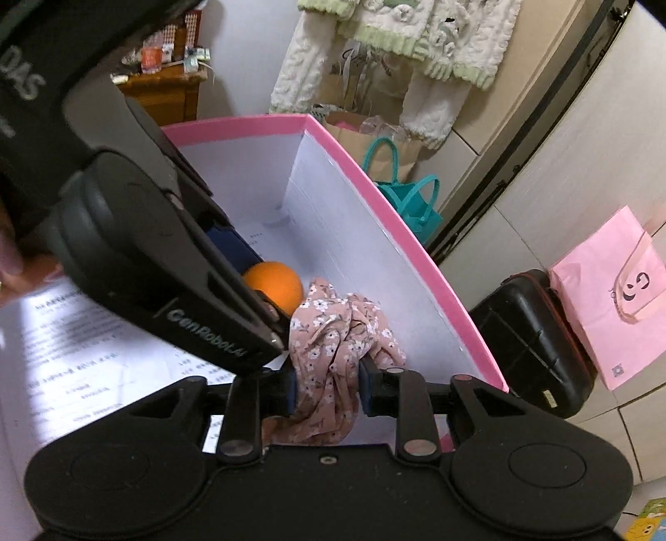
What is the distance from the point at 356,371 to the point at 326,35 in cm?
78.2

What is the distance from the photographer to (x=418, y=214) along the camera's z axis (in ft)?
2.941

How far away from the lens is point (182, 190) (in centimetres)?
13.6

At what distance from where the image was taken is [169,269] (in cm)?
6.4

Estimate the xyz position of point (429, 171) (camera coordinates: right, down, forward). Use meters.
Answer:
(0.378, -0.434, 1.048)

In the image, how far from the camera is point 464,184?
953 mm

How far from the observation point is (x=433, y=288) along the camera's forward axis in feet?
0.491

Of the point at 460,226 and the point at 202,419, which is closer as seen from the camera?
the point at 202,419

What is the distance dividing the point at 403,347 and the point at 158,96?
0.981m

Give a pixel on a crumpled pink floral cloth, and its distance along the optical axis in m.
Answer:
[333, 354], 0.128 m

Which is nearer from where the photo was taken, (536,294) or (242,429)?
(242,429)

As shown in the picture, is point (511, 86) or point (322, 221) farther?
point (511, 86)

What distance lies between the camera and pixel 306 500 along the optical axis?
43 mm

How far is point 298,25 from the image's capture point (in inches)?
21.76

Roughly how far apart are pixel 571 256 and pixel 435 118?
0.622 meters

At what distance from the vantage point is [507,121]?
72.2 centimetres

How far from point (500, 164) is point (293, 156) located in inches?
19.76

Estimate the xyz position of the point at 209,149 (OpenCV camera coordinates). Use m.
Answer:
(-0.074, -0.088, 0.171)
